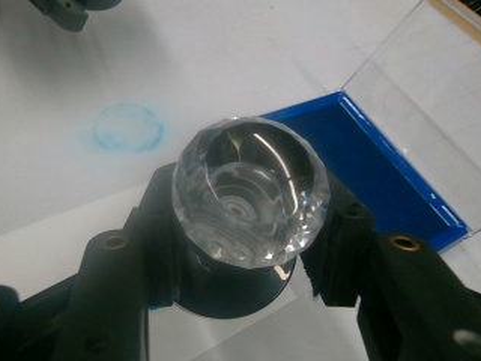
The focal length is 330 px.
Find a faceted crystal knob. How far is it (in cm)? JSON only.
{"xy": [251, 193], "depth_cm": 9.1}
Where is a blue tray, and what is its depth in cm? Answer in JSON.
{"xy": [358, 154], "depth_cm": 22.9}
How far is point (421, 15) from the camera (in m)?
0.368
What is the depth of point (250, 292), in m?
0.097
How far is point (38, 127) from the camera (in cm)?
22.2
